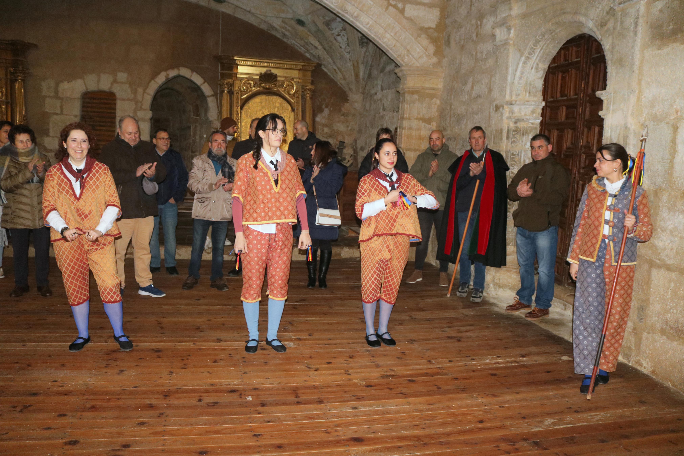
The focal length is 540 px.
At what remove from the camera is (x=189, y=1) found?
10562 mm

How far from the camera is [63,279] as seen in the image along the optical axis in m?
3.53

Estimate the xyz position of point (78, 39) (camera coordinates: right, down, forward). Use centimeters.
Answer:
(-486, -348, 996)

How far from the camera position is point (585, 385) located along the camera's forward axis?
342cm

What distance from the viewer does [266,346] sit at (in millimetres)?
3980

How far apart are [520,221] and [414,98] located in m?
2.87

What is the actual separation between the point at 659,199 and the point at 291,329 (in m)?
2.85

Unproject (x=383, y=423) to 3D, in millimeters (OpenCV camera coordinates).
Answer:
(228, 1062, 2930)

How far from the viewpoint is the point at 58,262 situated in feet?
11.6

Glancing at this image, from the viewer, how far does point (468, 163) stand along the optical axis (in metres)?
5.42

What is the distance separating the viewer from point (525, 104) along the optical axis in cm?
553

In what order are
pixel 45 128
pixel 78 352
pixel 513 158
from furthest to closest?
pixel 45 128
pixel 513 158
pixel 78 352

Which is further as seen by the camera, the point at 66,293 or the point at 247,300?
the point at 66,293

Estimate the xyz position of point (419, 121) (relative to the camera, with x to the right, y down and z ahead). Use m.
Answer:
(1.04, -1.43, 7.21)

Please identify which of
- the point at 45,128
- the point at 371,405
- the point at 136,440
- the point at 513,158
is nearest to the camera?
the point at 136,440

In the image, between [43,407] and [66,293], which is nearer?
[43,407]

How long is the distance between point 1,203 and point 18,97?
551 centimetres

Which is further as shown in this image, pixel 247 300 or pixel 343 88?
pixel 343 88

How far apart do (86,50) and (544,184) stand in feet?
29.1

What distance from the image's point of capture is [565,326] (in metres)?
4.70

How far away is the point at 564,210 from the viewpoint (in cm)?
525

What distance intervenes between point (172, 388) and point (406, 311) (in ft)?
7.85

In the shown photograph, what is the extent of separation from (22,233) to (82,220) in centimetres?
177
